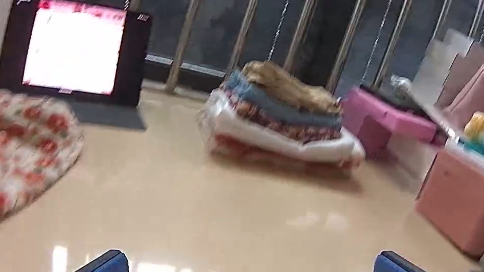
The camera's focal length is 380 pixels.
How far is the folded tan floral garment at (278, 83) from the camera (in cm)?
68.0
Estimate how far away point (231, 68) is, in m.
0.888
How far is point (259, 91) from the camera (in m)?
0.623
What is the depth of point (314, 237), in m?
0.469
